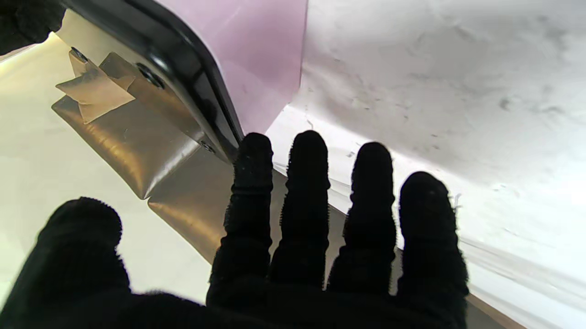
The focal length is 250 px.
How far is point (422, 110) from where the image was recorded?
131 millimetres

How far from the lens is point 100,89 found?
580 millimetres

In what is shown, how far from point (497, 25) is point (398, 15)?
3.4 centimetres

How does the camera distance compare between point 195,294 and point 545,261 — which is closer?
point 545,261

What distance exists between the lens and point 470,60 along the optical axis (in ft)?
0.31

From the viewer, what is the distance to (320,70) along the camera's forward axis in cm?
15.4

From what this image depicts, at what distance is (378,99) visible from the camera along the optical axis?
0.14 metres

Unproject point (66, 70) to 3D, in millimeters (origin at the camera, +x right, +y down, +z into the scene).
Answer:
(-616, -270, 677)

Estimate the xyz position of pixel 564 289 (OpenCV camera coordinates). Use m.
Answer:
(0.207, 0.091, 0.183)

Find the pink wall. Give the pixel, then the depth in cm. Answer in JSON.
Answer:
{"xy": [257, 50], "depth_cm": 11.2}

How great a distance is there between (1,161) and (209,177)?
50.0cm

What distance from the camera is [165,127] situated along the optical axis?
1.801 feet

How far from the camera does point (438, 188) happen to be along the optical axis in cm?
10.1

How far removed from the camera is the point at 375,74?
130mm

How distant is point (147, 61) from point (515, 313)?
1.428ft

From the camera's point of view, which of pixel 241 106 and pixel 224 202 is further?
pixel 224 202

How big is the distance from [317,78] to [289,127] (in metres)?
0.10

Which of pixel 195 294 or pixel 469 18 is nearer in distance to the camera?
pixel 469 18
